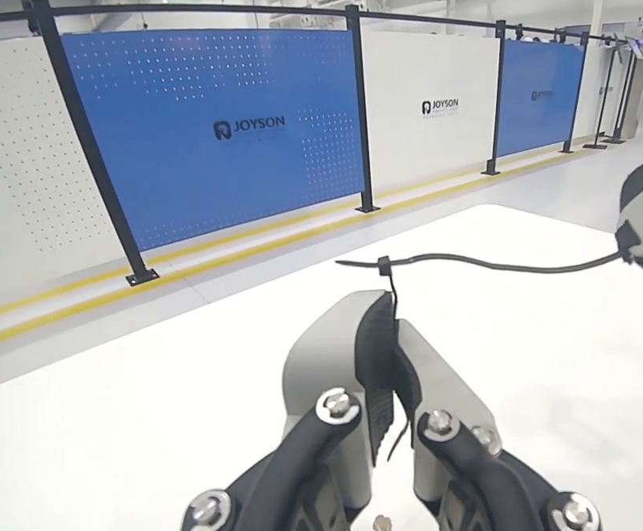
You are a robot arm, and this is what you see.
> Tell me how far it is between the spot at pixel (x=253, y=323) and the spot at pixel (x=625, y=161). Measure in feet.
12.4 feet
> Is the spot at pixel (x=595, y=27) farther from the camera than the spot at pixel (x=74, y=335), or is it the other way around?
the spot at pixel (x=595, y=27)
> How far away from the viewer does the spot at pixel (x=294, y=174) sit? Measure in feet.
7.3 feet
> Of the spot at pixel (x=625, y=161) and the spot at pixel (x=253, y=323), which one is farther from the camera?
the spot at pixel (x=625, y=161)
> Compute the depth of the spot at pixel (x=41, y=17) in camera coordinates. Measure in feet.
5.1 feet
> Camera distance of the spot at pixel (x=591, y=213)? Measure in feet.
6.9 feet
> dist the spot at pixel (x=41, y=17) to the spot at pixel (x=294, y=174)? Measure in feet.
3.8 feet
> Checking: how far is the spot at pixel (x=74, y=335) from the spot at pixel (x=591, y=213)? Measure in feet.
8.8 feet
